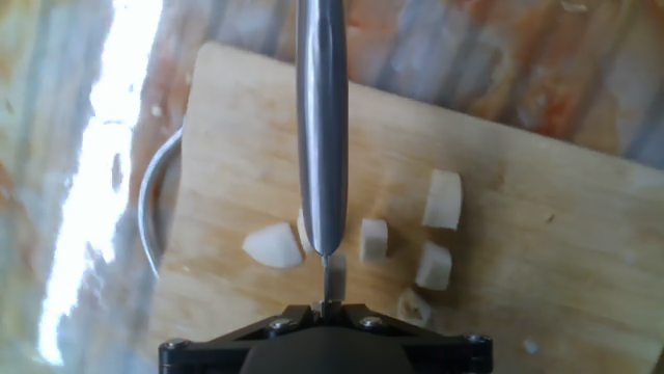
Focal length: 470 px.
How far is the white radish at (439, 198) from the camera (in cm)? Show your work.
True span ≈ 1.9 cm
Endpoints: (428, 196), (461, 203)
Span in the image = sqrt((461 - 428)^2 + (203 - 196)^2) = 34 px
Distance from the camera = focal length * true span / span in the image = 470 * 1.9 / 34 = 26.3 cm
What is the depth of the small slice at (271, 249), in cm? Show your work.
True span ≈ 2.9 cm
Endpoints: (263, 228), (278, 267)
Span in the image = sqrt((278 - 263)^2 + (267 - 228)^2) = 42 px
Distance from the camera = focal length * true span / span in the image = 470 * 2.9 / 42 = 32.5 cm
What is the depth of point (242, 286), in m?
0.335
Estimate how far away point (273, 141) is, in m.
0.307
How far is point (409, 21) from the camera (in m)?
0.294
